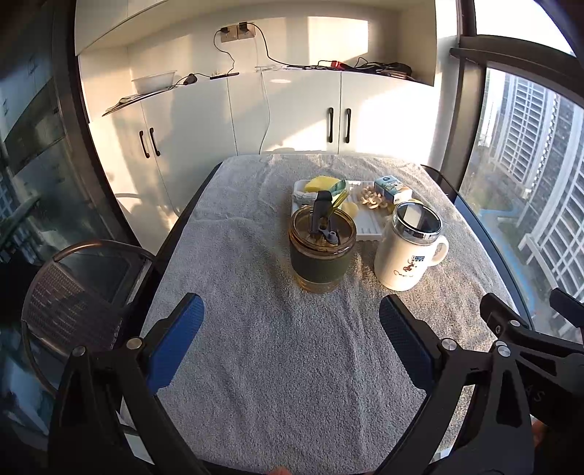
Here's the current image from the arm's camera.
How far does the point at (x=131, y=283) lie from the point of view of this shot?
113.3 cm

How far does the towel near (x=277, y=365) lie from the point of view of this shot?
25.3 cm

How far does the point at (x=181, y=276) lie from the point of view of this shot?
36.2 cm

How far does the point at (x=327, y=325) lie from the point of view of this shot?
29.4 cm

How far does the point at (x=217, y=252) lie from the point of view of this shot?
40.5 cm

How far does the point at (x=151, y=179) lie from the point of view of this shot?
88.6 cm

